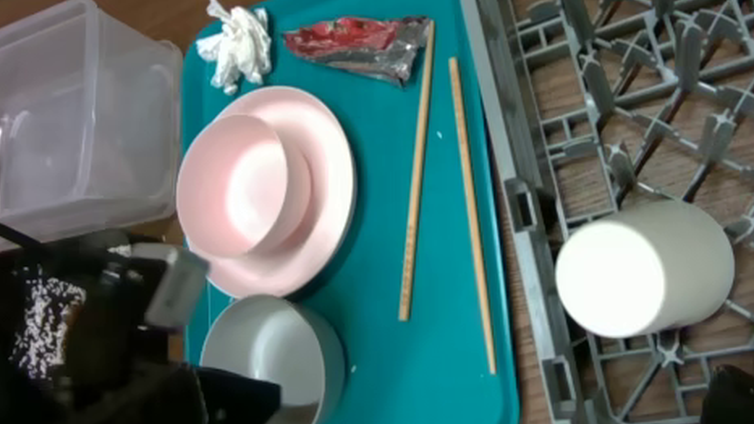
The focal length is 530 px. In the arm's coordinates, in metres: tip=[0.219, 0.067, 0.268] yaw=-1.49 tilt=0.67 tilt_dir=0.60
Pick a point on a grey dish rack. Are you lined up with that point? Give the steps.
Grey dish rack: pixel (751, 38)
Going straight down, the gripper lands at: (580, 320)
Gap right in the image ≈ 0.097 m
Gap up in the image ≈ 0.169 m
Image right, in the arm's axes = (cos(yaw), sin(yaw)) = (cos(-1.49), sin(-1.49)) = (0.081, -0.997)
Image up, in the arm's axes = (-sin(yaw), cos(yaw)) = (0.997, 0.081)
Move = gap right · image right + gap up · image up = 0.097 · (0.081, -0.997) + 0.169 · (0.997, 0.081) = (0.176, -0.083) m
Goal = tip + move = (0.219, 0.067) + (0.176, -0.083) = (0.395, -0.016) m
Distance to move = √(0.176² + (-0.083)²) = 0.195 m
Lined up (within 0.02 m)? 0.195 ≥ 0.02, so no
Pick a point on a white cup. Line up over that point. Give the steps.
White cup: pixel (646, 261)
Going straight down, the gripper lands at: (580, 320)
Gap right in the image ≈ 0.031 m
Gap up in the image ≈ 0.029 m
Image right, in the arm's axes = (cos(yaw), sin(yaw)) = (cos(-1.49), sin(-1.49)) = (0.081, -0.997)
Image up, in the arm's axes = (-sin(yaw), cos(yaw)) = (0.997, 0.081)
Move = gap right · image right + gap up · image up = 0.031 · (0.081, -0.997) + 0.029 · (0.997, 0.081) = (0.031, -0.029) m
Goal = tip + move = (0.219, 0.067) + (0.031, -0.029) = (0.250, 0.038) m
Distance to move = √(0.031² + (-0.029)²) = 0.042 m
Lined up before moving (within 0.02 m)? 0.042 ≥ 0.02, so no
